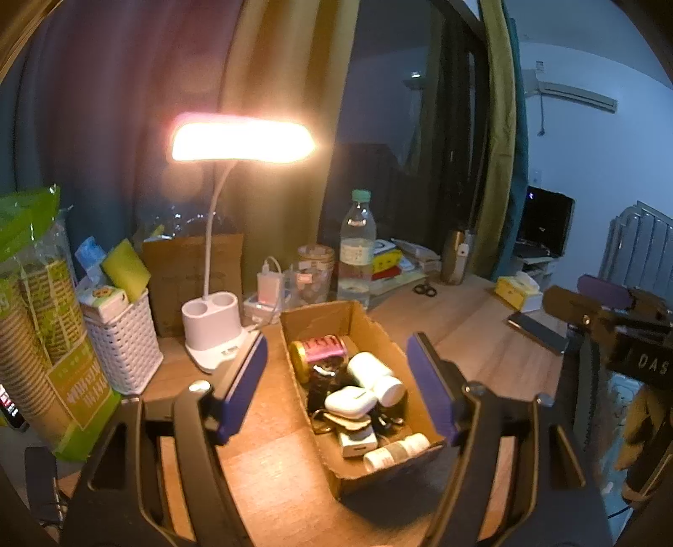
Camera distance of the cardboard box at 411,398? Reply in plain English.
Answer:
About 26.0 cm.
Depth to the surface at 402,417, please. Reply in plain English.
Answer:
Looks like 26.8 cm.
From where this photo was taken, how far away is the surface at 381,273? Reply in plain English.
Answer:
It's 62.7 cm away.
How much farther from the viewer is the surface at 487,269 than the surface at 230,479? Reply in plain English.
Answer:
Approximately 97.8 cm.
Compute the norm of the vector from the surface at 487,269 to the cardboard box at 411,398. Reply in plain English.
Answer:
Roughly 114.5 cm in a straight line.
The surface at 260,73 or the surface at 256,425: which one is nearer the camera? Reply in plain English.
Answer:
The surface at 256,425 is closest.
What is the distance between the camera and the surface at 274,453? Reply in plain English.
Answer:
21.7 cm or so.
